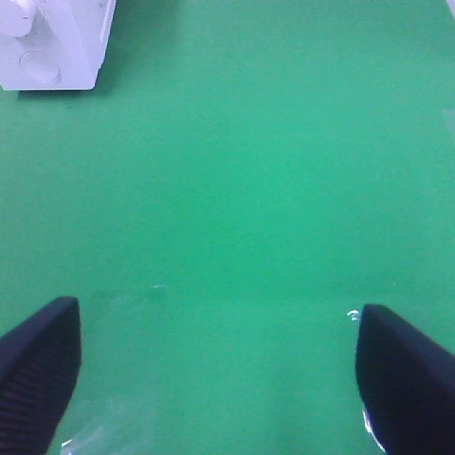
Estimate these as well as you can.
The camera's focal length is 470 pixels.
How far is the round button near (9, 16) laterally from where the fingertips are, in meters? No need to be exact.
Roughly 0.16 meters left for the round button near (9, 16).
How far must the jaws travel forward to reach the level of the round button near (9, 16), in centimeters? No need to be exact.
The round button near (9, 16): 31 centimeters.
